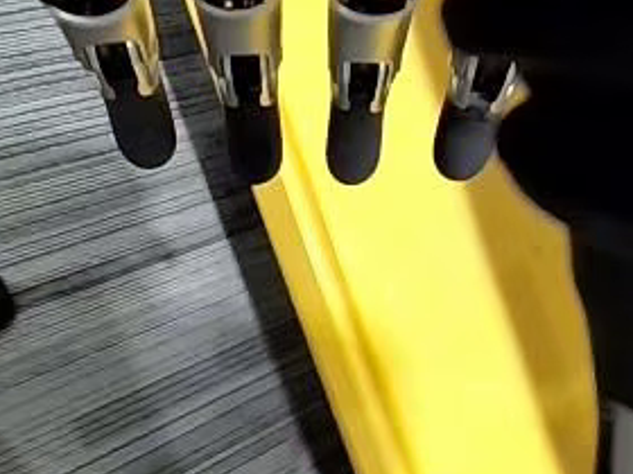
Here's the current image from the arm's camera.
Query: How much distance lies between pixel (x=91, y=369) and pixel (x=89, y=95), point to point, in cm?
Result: About 23.1 cm.
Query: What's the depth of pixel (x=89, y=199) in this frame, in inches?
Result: About 22.9 in.
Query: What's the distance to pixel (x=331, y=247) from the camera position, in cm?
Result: About 44.2 cm.
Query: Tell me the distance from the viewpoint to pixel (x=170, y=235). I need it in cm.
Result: About 60.8 cm.
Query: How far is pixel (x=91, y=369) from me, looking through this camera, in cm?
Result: About 55.1 cm.
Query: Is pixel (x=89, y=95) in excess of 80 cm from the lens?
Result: No.
